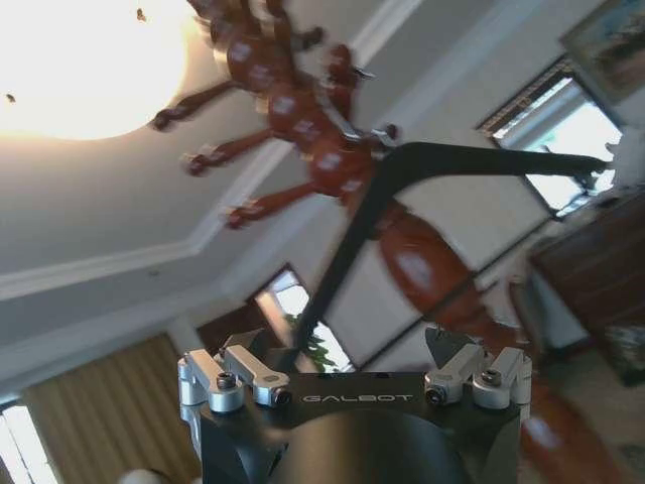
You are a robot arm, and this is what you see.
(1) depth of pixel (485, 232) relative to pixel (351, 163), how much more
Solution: 2.83 m
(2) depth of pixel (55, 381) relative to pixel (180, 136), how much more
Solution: 1.35 m
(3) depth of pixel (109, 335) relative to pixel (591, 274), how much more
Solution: 1.16 m
